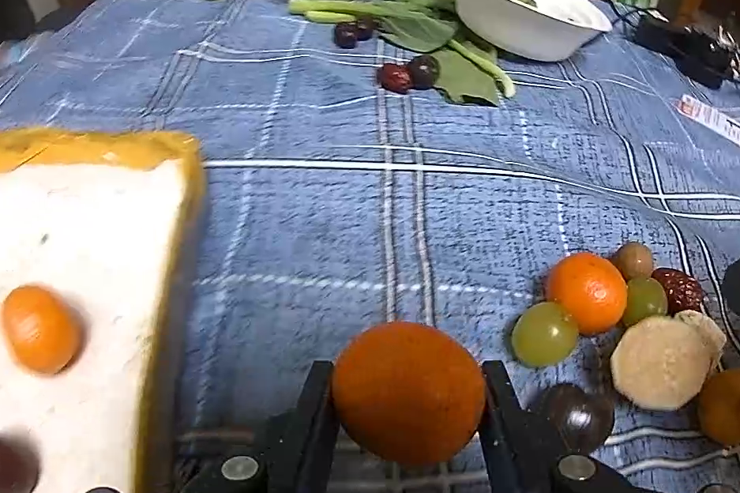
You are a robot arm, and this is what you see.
The blue cloth near column 360, row 205 is fixed. To meet it, should the white bowl near column 549, row 31 go farther from the camera or closer to the camera? Reply with one of those two words.
=> Closer.
To get the round green grape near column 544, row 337 to the blue cloth near column 360, row 205, which way does it have to go in the frame: down or up?
=> Up.
Does the round green grape measure narrower than 1 cm? Write 1 for yes and 0 for no.
=> 0
In the image, is the round green grape up or down from the white bowl near column 549, row 31?
=> Down.
